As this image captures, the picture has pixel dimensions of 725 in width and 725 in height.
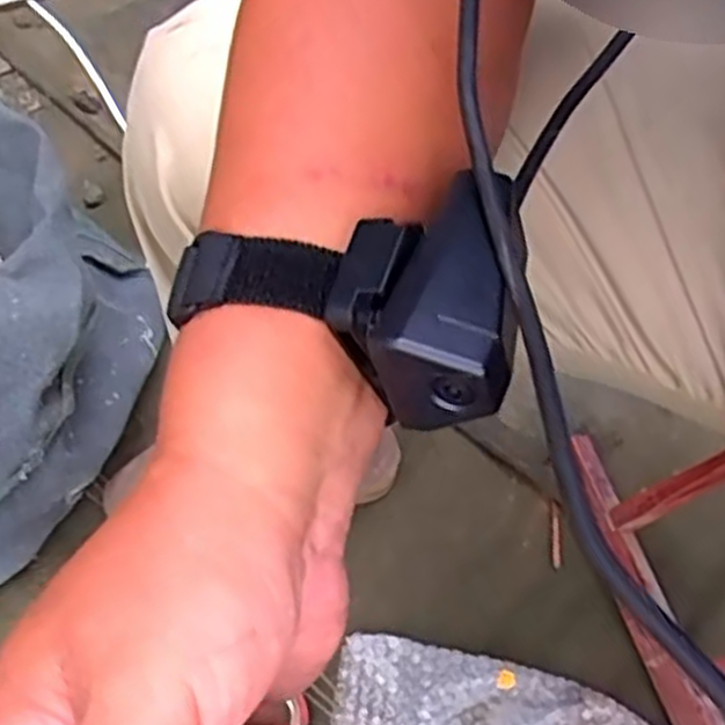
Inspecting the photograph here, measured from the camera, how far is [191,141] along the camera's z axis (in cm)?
35.3

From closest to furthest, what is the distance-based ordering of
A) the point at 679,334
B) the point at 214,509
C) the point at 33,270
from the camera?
the point at 214,509, the point at 679,334, the point at 33,270

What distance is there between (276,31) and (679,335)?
8.75 inches

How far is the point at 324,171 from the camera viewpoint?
0.251m

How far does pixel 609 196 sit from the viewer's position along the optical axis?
1.210ft

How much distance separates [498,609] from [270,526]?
1.773 feet

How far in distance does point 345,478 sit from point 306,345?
4.0cm

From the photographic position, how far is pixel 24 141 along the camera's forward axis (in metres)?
0.631

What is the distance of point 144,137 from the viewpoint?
14.65 inches

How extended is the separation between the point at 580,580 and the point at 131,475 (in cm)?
39.1

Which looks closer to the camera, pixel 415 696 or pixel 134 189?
pixel 134 189

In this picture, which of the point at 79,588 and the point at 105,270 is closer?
the point at 79,588

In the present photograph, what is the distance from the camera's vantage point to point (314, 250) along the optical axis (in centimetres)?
24.3

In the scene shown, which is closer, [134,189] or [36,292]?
[134,189]

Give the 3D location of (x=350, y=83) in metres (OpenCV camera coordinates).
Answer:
(-0.004, -0.078, 0.258)

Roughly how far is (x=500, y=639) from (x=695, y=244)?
424 millimetres

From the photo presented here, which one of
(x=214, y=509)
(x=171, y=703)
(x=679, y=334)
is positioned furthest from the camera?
(x=679, y=334)

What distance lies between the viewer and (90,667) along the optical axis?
183 mm

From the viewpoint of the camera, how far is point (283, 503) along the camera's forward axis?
0.214m

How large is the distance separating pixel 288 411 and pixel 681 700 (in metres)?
0.583

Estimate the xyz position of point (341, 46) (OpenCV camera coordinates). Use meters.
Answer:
(-0.007, -0.089, 0.261)

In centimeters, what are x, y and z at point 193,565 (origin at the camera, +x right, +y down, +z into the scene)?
(-3.9, 4.7, 19.3)

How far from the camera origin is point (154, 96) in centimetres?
35.7
